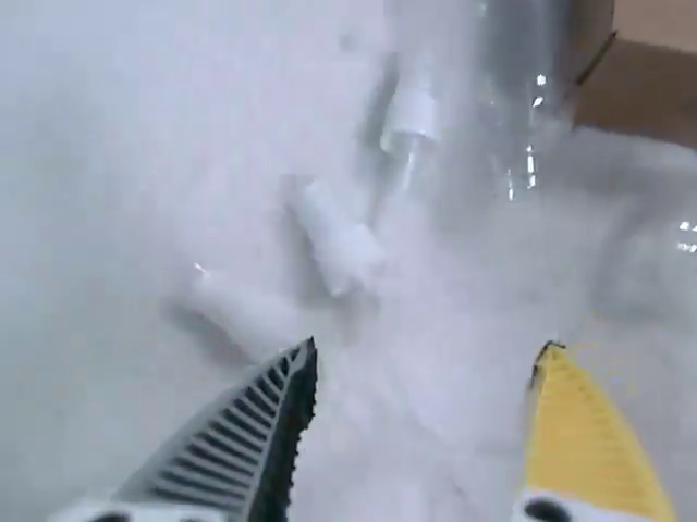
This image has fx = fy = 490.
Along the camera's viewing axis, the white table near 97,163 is 203 mm out.
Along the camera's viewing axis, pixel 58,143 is 206 mm out.
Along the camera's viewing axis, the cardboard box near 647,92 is 177 mm out.
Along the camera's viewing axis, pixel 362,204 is 196 mm out.
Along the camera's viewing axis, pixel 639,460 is 89 mm out.
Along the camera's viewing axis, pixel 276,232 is 196 mm out.
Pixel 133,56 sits 212 mm from the camera.
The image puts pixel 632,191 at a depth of 187 mm.
